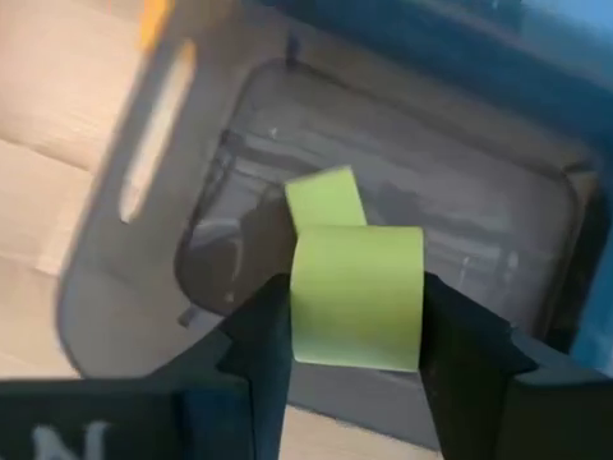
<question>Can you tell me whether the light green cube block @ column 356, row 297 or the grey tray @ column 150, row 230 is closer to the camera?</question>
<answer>the light green cube block</answer>
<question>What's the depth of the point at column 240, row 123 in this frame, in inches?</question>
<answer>7.4 in</answer>
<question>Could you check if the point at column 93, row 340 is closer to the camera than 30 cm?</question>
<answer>yes</answer>
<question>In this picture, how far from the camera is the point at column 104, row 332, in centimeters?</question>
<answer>17.8 cm</answer>
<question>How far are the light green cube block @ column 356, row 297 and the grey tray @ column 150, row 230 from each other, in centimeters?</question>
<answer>11.9 cm</answer>
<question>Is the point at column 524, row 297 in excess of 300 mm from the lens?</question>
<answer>no</answer>
